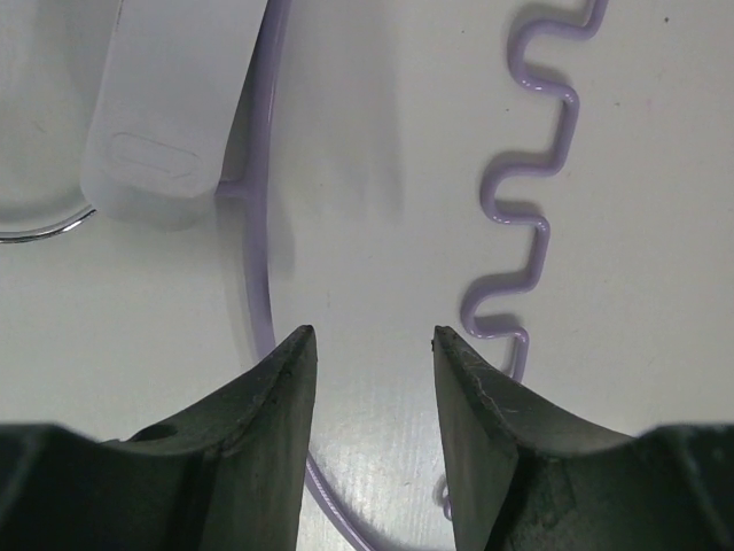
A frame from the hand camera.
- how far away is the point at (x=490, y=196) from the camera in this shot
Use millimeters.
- I'd say 181 millimeters.
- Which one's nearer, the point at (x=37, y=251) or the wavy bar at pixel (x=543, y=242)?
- I'd say the point at (x=37, y=251).
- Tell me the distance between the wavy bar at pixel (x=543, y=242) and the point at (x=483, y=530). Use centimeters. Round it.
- About 14 centimeters.
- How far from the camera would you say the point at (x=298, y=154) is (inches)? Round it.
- About 6 inches from the camera.
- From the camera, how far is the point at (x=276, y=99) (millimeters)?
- Looks like 142 millimeters.
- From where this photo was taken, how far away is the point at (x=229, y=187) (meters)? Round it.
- Somewhere near 0.15 meters.
